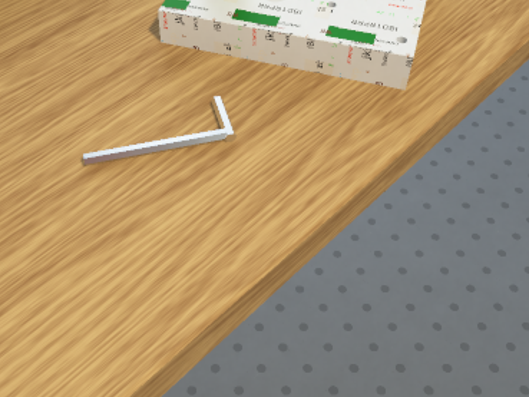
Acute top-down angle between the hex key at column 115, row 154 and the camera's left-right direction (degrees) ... 16
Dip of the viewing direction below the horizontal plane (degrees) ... 50
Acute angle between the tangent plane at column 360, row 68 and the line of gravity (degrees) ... 0
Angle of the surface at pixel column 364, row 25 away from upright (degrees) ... 90
